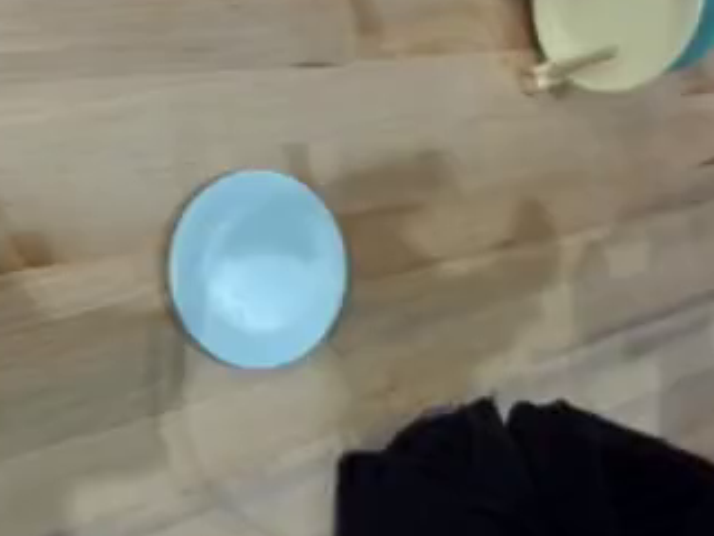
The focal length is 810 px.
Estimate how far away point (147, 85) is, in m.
0.438
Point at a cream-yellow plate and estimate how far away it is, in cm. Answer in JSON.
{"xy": [619, 3], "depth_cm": 52.4}
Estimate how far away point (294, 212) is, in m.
0.483
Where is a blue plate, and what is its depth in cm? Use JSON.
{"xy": [259, 265], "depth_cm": 47.5}
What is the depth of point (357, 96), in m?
0.508
